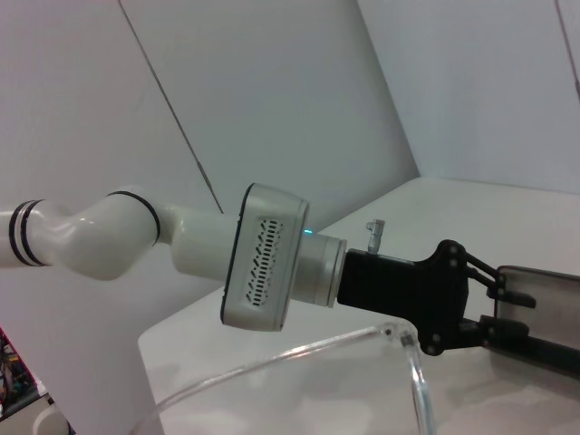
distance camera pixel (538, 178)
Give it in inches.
32.1 inches
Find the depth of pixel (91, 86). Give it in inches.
34.7 inches
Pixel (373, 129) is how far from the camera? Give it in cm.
107.3 centimetres
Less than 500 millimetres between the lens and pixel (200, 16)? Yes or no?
no
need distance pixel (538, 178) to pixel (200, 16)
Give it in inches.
23.5 inches
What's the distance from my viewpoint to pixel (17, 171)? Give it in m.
0.863 metres
